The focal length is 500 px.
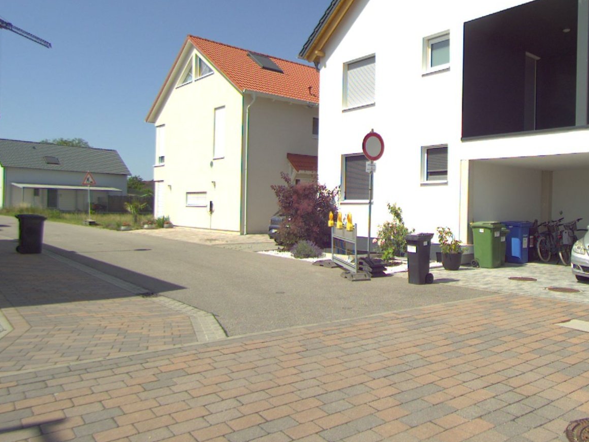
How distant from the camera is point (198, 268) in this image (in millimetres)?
11041

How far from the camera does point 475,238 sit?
11809 millimetres

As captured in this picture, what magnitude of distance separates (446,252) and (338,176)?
5660 mm

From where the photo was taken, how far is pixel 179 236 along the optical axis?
63.0 ft

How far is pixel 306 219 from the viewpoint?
15.5 metres

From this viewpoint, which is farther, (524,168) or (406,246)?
(524,168)

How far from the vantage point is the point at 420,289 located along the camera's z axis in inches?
323

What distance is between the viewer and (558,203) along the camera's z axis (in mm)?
14290

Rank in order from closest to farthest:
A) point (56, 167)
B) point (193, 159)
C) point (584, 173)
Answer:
point (584, 173) < point (193, 159) < point (56, 167)

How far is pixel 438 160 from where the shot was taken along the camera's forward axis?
12.9m

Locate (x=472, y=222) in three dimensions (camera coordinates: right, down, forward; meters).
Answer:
(4.33, 0.03, 11.85)

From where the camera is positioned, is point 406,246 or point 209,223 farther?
point 209,223

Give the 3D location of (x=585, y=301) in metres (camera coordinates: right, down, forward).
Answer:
(4.25, 1.14, 6.96)

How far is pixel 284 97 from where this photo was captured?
22.4m

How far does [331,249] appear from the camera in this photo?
13.9m

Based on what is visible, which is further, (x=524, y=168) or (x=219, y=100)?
(x=219, y=100)

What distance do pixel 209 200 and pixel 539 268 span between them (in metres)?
15.8

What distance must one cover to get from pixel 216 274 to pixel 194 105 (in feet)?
52.3

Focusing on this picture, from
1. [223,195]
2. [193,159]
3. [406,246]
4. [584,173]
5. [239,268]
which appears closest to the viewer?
[406,246]

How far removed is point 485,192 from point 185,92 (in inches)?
681

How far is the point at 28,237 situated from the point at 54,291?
7.67m

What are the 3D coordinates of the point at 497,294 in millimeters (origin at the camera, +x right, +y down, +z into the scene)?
(3184, 1109, 7612)

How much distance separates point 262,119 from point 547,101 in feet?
38.4
